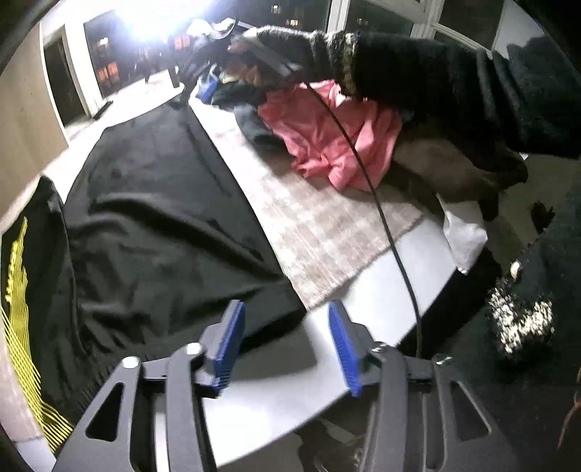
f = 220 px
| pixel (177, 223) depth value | 166 mm |
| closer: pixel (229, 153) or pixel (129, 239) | Pixel (129, 239) |
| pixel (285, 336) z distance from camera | 145 mm |
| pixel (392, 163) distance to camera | 195 mm |
